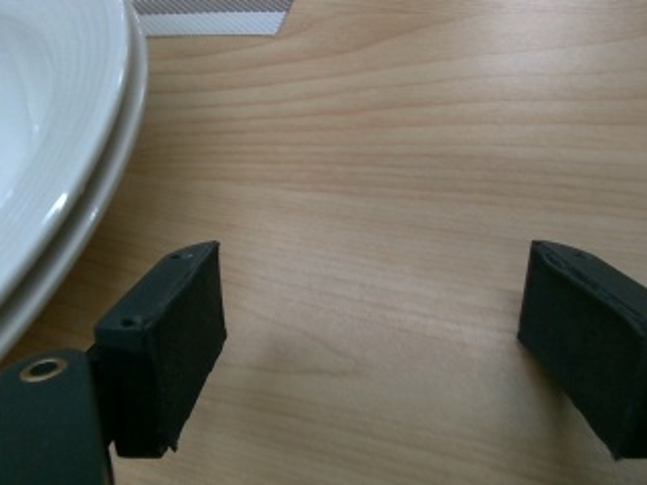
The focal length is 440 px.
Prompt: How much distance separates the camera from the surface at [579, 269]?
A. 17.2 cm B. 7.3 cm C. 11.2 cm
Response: B

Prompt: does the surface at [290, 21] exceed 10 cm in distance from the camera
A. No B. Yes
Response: B

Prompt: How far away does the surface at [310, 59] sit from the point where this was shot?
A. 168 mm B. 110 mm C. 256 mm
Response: A

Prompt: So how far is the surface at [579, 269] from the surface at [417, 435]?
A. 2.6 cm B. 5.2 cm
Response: B

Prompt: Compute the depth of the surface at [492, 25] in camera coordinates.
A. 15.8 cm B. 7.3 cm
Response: A

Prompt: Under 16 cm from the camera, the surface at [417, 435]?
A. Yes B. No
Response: A

